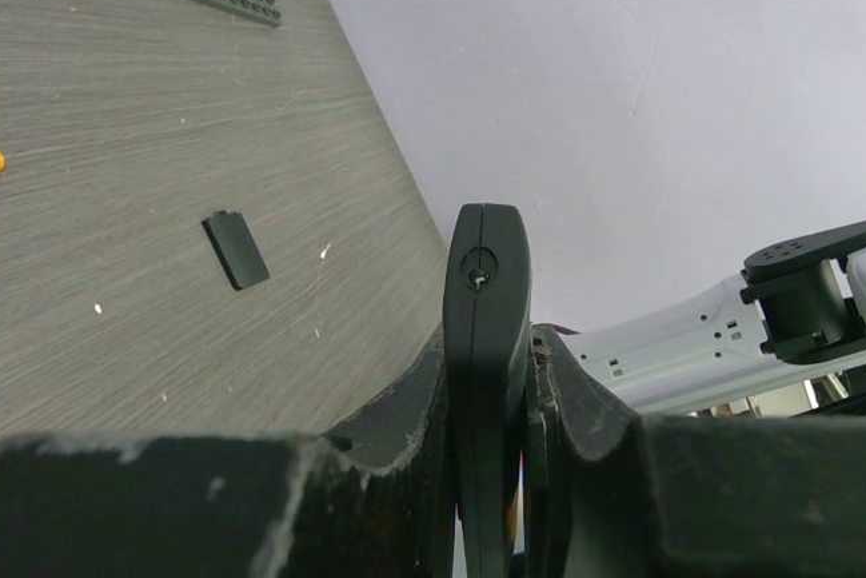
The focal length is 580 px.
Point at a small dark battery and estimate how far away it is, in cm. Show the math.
Pixel: (232, 240)
Edges: (219, 213), (253, 284)
Apparent size = sqrt((253 - 219)^2 + (284 - 213)^2) = 79 px
Real size ≈ 5.8 cm
Depth = focal length * real size / apparent size = 580 * 5.8 / 79 = 42.6 cm
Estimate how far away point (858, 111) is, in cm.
72.6
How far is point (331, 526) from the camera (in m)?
0.037
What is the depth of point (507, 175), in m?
0.823
